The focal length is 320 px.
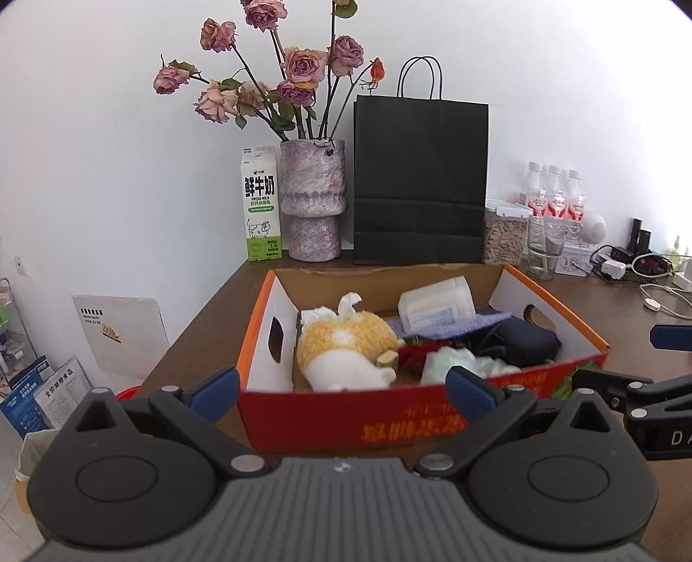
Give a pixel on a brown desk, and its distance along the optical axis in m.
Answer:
(203, 337), 0.390 m

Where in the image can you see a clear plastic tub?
(437, 305)

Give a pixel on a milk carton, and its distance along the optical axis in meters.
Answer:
[260,203], 0.611 meters

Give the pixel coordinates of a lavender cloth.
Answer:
[451, 329]

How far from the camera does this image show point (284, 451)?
0.23 meters

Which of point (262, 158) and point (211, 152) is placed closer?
point (262, 158)

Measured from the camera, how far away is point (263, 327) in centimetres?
29.8

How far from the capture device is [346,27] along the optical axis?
52.9 cm

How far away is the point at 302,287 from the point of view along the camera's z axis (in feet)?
1.36

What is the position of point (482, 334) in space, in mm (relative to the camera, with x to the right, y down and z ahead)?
(134, 43, 290)

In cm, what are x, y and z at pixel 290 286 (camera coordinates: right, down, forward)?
(-6.8, -0.4, 41.3)

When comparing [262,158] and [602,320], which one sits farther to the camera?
[262,158]

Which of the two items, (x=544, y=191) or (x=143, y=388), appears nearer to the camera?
(x=143, y=388)

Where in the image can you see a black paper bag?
[420, 182]

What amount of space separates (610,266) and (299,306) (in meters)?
0.70

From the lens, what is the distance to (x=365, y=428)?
0.22 metres

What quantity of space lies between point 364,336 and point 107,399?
0.24 metres

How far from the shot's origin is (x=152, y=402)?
0.08 m

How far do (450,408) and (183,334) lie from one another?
342 mm

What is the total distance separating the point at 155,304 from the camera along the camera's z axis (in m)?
0.84

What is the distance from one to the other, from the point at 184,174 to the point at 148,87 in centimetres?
27.4

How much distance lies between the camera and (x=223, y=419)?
0.863ft
